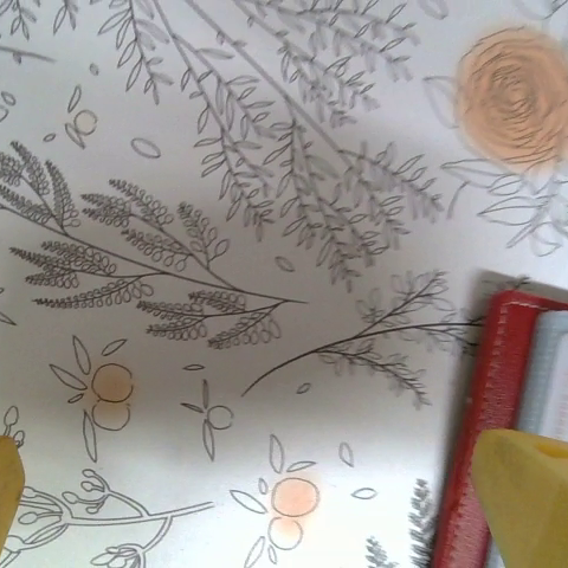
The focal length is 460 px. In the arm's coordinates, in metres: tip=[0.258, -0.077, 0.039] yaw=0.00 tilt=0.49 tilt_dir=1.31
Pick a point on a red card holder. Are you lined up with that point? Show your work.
Red card holder: at (463, 535)
Going straight down, the gripper lands at: (232, 416)
Error right in the image ≈ 0.063 m
Error up in the image ≈ -0.036 m
Image right, in the arm's axes = (cos(yaw), sin(yaw)) = (cos(0.00), sin(0.00)) = (1.000, 0.000)
Image up, in the arm's axes = (-sin(yaw), cos(yaw)) = (0.000, 1.000)
Move = error right · image right + error up · image up = 0.063 · (1.000, 0.000) + (-0.036) · (0.000, 1.000) = (0.063, -0.036) m
Goal = tip + move = (0.258, -0.077) + (0.063, -0.036) = (0.321, -0.113) m
Distance to move = √(0.063² + (-0.036)²) = 0.073 m
Lined up (within 0.02 m)? 0.073 ≥ 0.02, so no
